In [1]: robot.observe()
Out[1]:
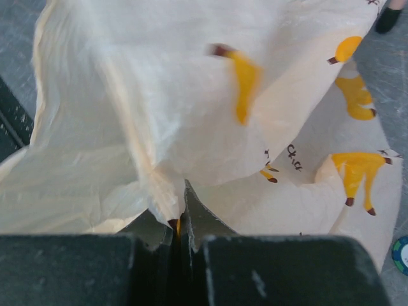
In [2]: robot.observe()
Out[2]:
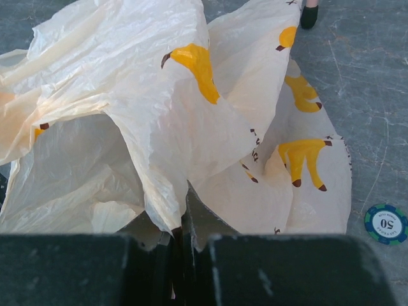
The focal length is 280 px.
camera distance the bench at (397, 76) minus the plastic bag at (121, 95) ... 23.5 cm.
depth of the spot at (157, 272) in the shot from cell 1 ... 4.8 cm.
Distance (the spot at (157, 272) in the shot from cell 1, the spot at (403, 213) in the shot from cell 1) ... 32.8 cm.
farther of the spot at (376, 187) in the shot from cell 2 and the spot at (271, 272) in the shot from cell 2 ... The spot at (376, 187) in the shot from cell 2.
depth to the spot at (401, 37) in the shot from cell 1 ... 35.3 cm.
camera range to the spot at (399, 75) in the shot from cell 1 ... 33.9 cm.
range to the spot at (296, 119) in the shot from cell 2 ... 32.0 cm.
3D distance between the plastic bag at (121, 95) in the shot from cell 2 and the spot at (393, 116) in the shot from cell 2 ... 33.4 cm.
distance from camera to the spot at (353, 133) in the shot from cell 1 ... 30.9 cm.
